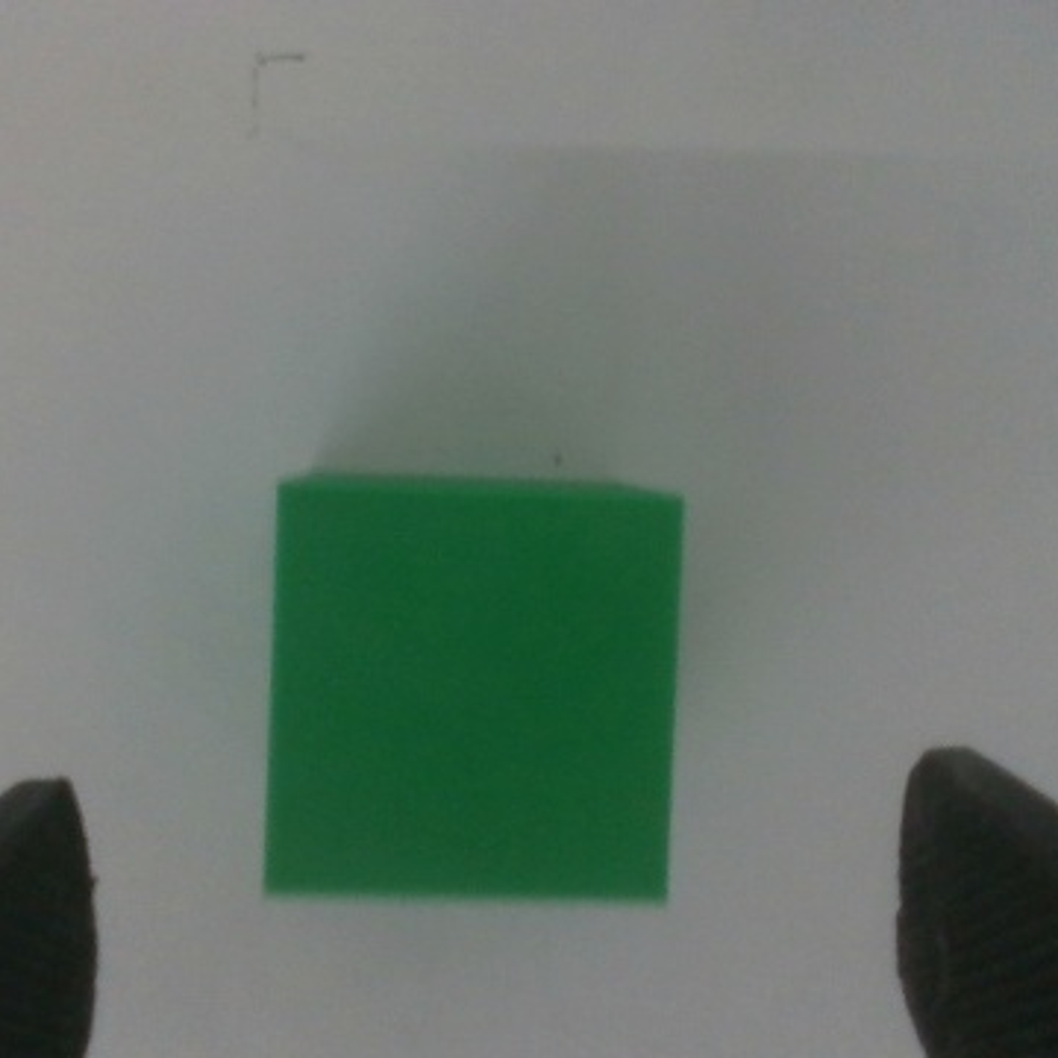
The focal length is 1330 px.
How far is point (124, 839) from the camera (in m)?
0.210
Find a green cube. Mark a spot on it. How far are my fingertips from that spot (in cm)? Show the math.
Where the fingertips would meet: pixel (507, 876), depth ≈ 11.9 cm
Green cube: pixel (474, 592), depth ≈ 16.1 cm
Forward = object depth - fingertip depth = 16.1 - 11.9 = 4.2 cm
Right of the fingertips ≈ -0.3 cm
Down from the fingertips ≈ -2.4 cm
Total distance = sqrt(forward^2 + right^2 + down^2) = sqrt(4.2^2 + (-0.3)^2 + (-2.4)^2) = 4.8 cm
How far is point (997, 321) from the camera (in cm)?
21.5
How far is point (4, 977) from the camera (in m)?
0.100
